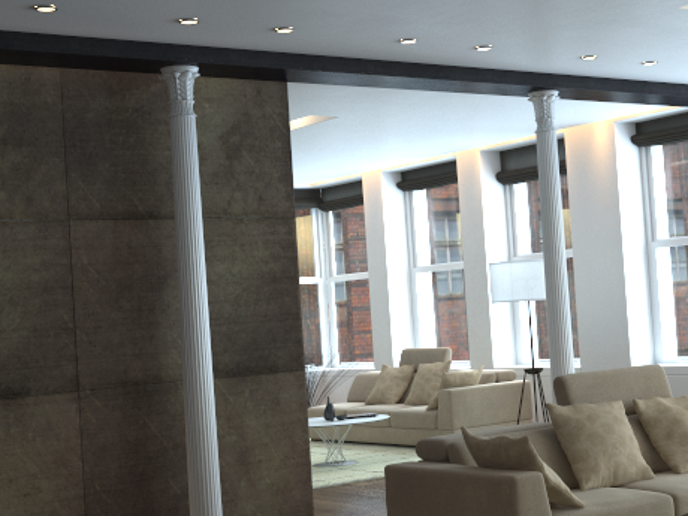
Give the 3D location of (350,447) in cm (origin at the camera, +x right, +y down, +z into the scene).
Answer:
(7, 189, 1326)

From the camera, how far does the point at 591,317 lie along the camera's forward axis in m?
12.7

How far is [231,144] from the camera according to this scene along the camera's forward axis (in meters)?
8.59

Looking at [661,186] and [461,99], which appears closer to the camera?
[461,99]

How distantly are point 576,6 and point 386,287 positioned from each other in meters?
8.40

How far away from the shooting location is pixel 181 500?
8225 millimetres

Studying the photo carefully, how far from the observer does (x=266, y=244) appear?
8.68 m

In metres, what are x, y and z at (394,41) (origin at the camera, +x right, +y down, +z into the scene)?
(0.31, -1.33, 8.16)

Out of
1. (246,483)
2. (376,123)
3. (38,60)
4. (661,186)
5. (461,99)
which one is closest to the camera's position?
(38,60)

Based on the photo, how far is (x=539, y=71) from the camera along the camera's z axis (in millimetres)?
9444

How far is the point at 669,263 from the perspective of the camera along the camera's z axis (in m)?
12.3

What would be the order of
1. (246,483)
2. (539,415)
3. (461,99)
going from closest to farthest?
(246,483) → (461,99) → (539,415)

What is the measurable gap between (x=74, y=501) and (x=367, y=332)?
351 inches

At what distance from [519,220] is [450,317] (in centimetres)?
162

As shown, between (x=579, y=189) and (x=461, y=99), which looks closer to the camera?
(x=461, y=99)

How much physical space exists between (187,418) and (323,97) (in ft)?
10.3

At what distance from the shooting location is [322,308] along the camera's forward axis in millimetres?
17251

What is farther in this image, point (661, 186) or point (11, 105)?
point (661, 186)

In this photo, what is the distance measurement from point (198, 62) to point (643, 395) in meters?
3.27

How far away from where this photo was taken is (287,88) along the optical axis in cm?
967

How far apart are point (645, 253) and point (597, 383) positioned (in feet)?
18.8

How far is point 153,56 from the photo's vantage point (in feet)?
25.8

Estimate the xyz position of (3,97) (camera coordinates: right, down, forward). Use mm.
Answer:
(-1931, -915, 7815)
